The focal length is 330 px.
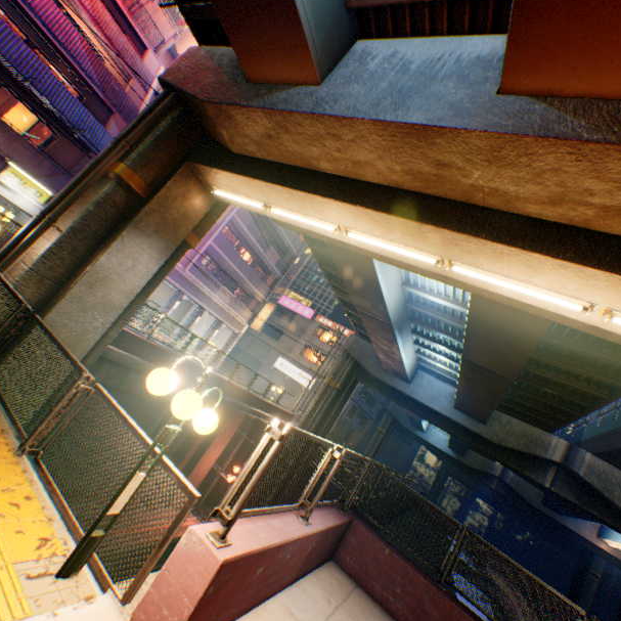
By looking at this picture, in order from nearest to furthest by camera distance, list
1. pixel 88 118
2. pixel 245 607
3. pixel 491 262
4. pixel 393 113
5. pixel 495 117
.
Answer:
pixel 245 607 < pixel 495 117 < pixel 393 113 < pixel 491 262 < pixel 88 118

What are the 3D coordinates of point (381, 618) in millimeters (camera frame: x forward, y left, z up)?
(6240, -1328, -5764)

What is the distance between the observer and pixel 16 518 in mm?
3396

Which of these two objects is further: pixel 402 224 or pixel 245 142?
pixel 245 142

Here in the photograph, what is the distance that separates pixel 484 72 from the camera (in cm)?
492

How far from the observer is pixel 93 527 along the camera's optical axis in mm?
3204

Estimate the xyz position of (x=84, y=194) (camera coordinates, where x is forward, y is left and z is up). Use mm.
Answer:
(8457, 5805, 2982)

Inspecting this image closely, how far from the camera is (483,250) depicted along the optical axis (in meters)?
5.46

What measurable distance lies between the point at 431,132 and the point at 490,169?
1.05 meters

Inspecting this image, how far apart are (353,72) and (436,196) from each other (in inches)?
113

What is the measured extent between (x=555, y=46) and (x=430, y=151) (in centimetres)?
180

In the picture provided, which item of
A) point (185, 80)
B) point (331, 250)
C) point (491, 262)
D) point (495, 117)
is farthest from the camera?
point (331, 250)

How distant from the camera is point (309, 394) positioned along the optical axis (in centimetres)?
3936

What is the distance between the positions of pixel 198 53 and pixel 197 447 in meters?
17.3

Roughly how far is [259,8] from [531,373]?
17046 millimetres

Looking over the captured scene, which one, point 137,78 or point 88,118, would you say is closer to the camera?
point 88,118

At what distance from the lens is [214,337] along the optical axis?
3206cm

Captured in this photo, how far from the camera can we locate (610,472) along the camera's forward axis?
18.7m

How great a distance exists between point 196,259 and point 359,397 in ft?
90.5

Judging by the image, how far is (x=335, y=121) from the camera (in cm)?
578

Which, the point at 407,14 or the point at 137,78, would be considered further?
the point at 137,78

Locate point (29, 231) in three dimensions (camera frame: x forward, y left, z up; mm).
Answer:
(8297, 7050, 1987)

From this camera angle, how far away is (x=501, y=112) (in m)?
4.44
